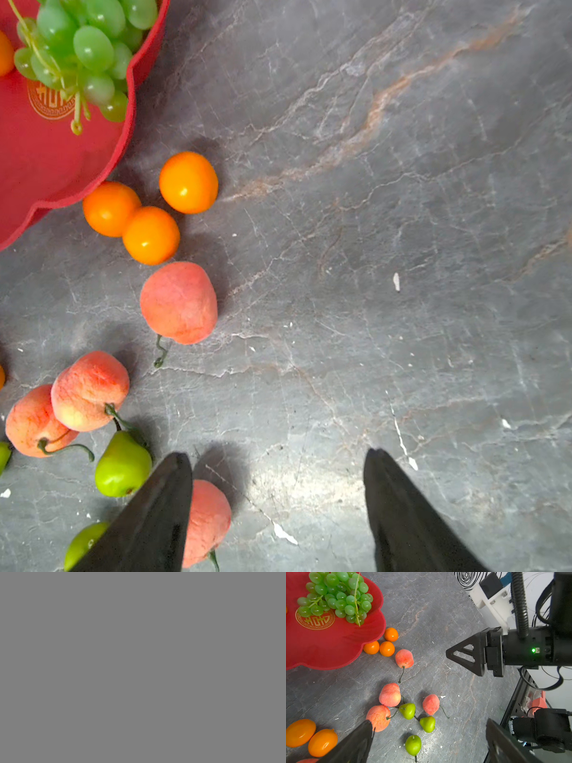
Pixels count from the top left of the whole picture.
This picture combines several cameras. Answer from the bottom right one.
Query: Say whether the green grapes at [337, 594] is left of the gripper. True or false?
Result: True.
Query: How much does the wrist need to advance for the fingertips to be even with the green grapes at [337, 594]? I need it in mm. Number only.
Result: 205
